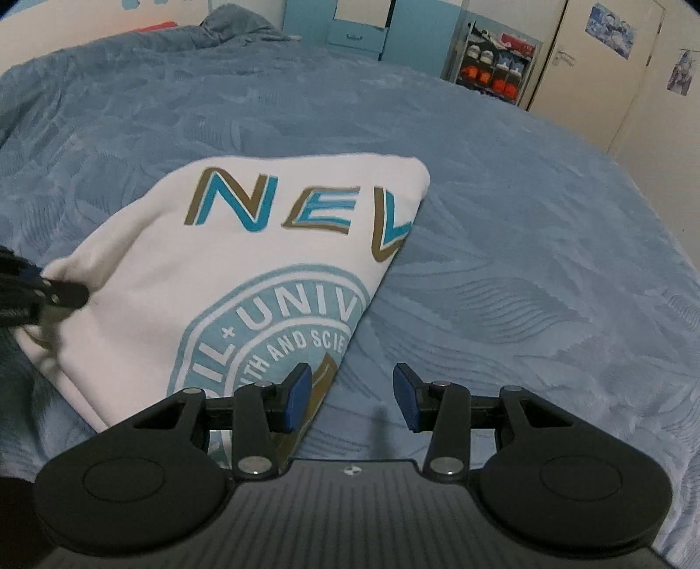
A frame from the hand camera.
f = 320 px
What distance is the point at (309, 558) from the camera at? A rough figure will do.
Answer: 4 cm
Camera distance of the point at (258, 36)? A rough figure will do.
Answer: 98 cm
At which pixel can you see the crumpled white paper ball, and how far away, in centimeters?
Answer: I don't see the crumpled white paper ball anywhere in the frame.
